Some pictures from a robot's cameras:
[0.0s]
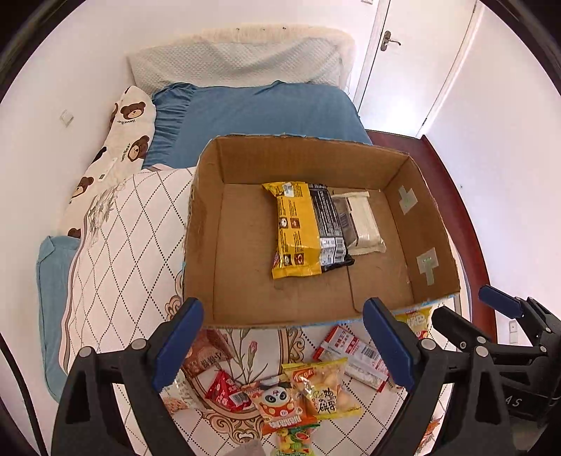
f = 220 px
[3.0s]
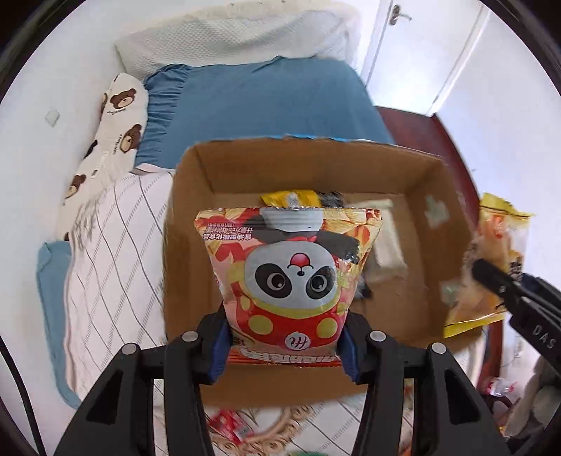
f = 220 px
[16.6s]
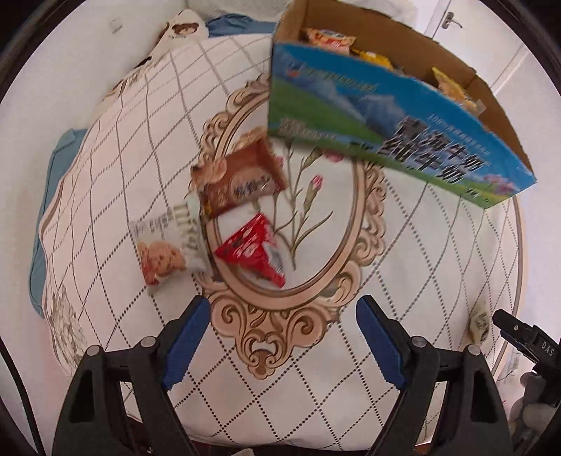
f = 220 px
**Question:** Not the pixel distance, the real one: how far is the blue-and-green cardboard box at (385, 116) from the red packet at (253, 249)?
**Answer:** 15.5 cm or so.

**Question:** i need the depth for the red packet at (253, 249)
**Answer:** Approximately 18.6 cm.

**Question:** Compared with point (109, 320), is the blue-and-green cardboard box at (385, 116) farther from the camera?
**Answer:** no

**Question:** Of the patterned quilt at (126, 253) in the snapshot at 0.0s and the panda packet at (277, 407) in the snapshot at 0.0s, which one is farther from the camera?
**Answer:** The patterned quilt, it's more distant.

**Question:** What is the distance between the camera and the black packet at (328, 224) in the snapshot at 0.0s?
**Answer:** 31.5 cm, roughly.

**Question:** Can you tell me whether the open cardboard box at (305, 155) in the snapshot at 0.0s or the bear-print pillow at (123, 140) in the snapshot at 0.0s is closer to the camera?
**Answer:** The open cardboard box is nearer.

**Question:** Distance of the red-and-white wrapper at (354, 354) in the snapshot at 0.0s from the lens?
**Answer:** Around 26.9 cm.

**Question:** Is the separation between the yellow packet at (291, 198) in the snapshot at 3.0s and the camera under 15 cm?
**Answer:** no

